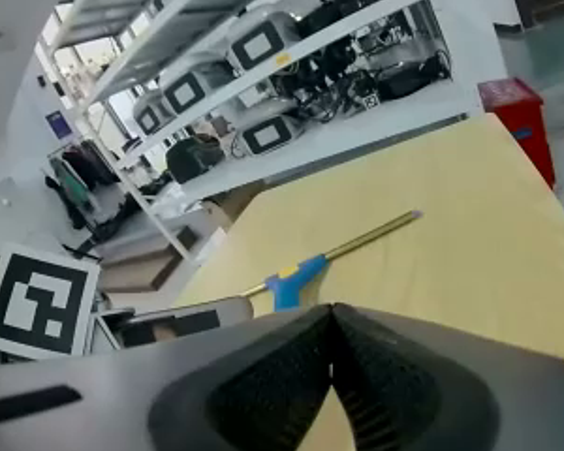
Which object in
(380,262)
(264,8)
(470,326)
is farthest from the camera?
(264,8)

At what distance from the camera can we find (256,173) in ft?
4.564

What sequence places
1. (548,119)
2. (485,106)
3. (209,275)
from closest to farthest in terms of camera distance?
1. (209,275)
2. (485,106)
3. (548,119)

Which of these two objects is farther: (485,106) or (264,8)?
(264,8)

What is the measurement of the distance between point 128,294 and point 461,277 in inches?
125.02

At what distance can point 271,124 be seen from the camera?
137.2 cm

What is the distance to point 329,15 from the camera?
944 millimetres

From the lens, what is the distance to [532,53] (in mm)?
1619

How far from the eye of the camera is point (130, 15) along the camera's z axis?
1573 millimetres

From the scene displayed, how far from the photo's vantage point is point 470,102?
78.3 cm

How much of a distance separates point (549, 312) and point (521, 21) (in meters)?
3.550

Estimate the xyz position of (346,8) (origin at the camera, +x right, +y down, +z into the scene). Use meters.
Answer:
(0.221, -0.824, 0.867)

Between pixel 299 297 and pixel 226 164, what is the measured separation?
1.535 m

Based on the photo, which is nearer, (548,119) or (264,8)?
(264,8)

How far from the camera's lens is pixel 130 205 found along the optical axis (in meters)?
4.688

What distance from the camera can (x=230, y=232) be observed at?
2.201 ft

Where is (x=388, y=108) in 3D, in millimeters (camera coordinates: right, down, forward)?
(454, -505, 1100)

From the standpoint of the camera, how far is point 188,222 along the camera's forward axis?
298.8 cm

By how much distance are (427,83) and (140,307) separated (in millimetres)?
2689

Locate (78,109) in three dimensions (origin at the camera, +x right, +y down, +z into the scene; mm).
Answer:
(-1274, -639, 1517)

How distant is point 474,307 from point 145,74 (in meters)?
2.108

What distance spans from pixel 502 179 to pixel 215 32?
70.20 inches
